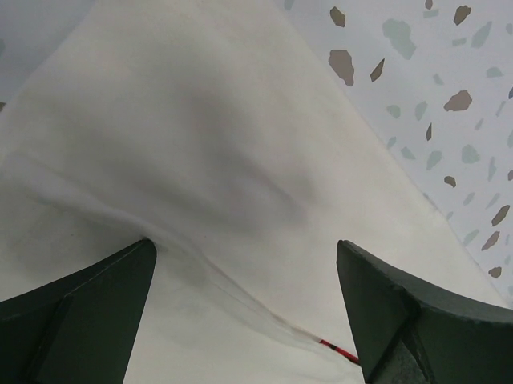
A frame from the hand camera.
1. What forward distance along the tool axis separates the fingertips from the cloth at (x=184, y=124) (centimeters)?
3.6
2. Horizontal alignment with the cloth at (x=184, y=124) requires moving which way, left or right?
left
